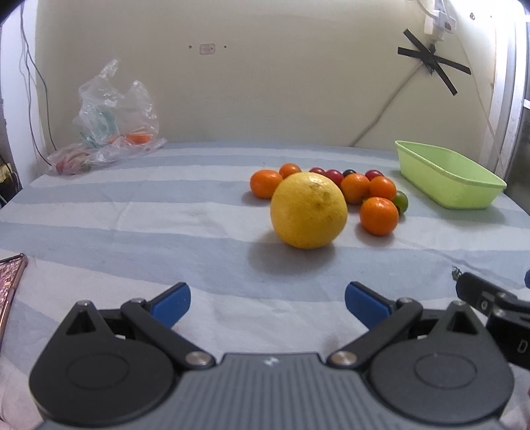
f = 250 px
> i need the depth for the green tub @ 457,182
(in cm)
24.3
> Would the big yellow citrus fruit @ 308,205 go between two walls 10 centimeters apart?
Yes
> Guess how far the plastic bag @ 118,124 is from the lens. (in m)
0.430
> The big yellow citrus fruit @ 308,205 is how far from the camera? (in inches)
7.3
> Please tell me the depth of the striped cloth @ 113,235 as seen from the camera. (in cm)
22.4
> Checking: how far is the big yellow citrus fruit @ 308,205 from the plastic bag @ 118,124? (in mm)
480
